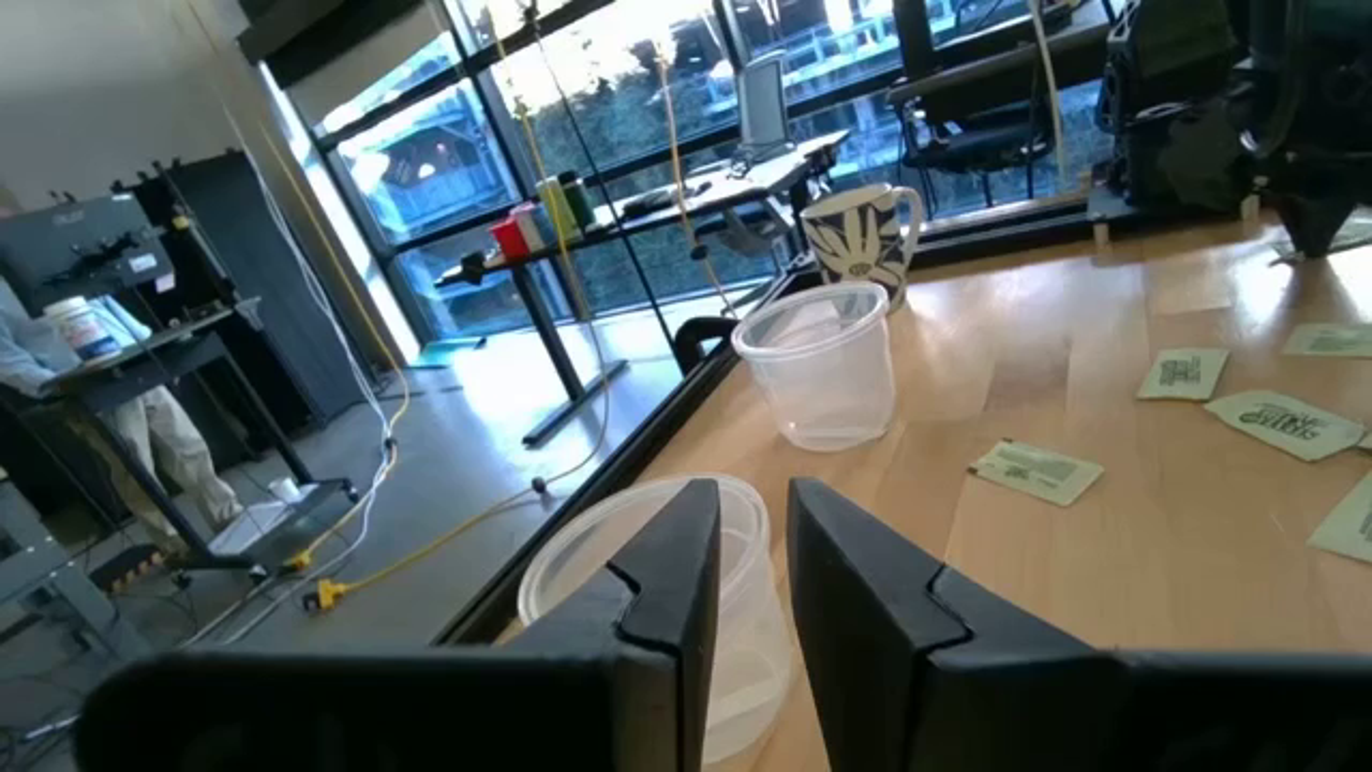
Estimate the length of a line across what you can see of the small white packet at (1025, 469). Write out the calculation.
True span ≈ 5.6 cm
Edges: (983, 458), (1086, 487)
Span in pixels = √((1086 - 983)² + (487 - 458)²) = 107 px
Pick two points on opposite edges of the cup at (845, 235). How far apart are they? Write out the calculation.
True span ≈ 10.3 cm
Edges: (803, 225), (911, 252)
Span in pixels = √((911 - 803)² + (252 - 225)²) = 111 px
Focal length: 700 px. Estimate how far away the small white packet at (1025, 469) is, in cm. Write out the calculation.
Depth = focal length · true span / span in pixels = 700 · 5.6 / 107 = 36.6 cm
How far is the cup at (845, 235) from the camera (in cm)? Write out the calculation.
Depth = focal length · true span / span in pixels = 700 · 10.3 / 111 = 65.0 cm
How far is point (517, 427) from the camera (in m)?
3.349
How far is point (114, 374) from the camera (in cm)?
244.4
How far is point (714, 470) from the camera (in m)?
0.495
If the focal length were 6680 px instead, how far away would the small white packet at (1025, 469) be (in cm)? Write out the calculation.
Depth = focal length · true span / span in pixels = 6680 · 5.6 / 107 = 349.6 cm
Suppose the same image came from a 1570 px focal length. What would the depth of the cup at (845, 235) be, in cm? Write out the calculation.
Depth = focal length · true span / span in pixels = 1570 · 10.3 / 111 = 145.7 cm
